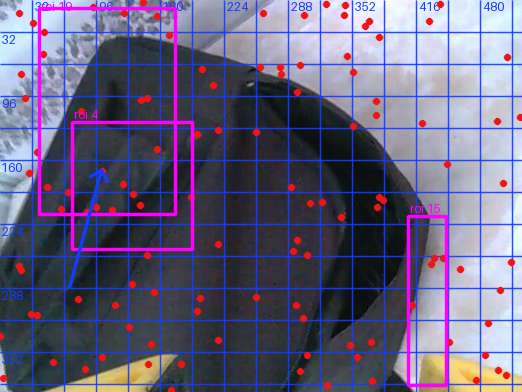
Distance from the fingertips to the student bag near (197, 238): 8.6 inches.
